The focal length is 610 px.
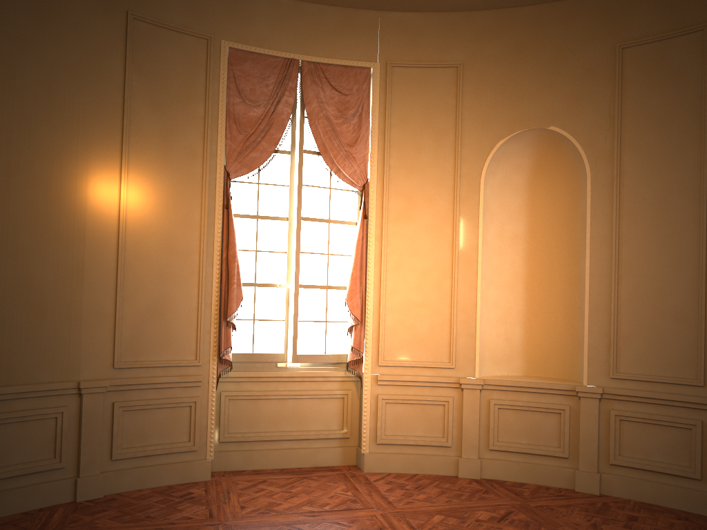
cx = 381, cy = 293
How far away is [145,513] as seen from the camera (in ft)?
14.2

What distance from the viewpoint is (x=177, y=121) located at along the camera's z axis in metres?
5.08

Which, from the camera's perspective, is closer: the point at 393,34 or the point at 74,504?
the point at 74,504

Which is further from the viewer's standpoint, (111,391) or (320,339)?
(320,339)

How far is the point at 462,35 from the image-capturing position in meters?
5.65

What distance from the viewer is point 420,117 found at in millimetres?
5670

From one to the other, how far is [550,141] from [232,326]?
3.30 m

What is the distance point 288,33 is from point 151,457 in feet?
12.6

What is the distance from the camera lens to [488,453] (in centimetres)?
550

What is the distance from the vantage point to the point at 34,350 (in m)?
4.36

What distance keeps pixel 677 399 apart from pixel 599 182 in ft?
6.17

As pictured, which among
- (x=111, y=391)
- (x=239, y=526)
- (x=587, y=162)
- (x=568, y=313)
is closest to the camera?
(x=239, y=526)

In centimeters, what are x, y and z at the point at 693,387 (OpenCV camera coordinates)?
(241, 73, 473)

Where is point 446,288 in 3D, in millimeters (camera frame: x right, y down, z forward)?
(592, -41, 5610)

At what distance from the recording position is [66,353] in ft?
14.8

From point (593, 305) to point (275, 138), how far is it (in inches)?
123

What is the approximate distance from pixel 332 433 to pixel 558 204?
303 centimetres

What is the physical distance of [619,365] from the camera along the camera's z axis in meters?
5.08

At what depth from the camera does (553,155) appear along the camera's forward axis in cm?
570

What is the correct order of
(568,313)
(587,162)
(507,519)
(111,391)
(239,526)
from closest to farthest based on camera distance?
(239,526) → (507,519) → (111,391) → (587,162) → (568,313)

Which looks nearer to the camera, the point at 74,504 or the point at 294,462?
the point at 74,504

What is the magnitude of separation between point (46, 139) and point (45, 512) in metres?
2.64

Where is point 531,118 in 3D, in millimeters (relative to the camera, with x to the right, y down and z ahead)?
(1343, -1565, 5476)
